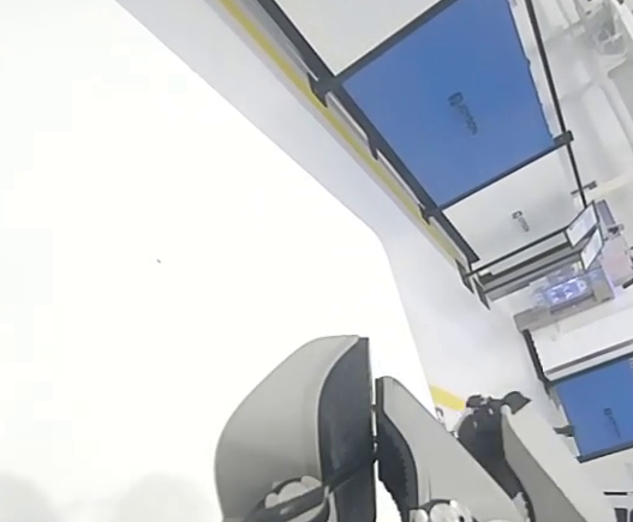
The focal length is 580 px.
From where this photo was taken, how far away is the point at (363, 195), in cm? Approximately 274.8 centimeters.
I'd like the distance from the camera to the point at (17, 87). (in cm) About 32.8 centimeters from the camera.
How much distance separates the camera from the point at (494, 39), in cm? 267.0 centimeters, roughly.
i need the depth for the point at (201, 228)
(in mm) 409 millimeters or so.
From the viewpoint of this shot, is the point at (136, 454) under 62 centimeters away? Yes
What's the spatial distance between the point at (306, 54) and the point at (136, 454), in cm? I'd say 252.3 centimeters.
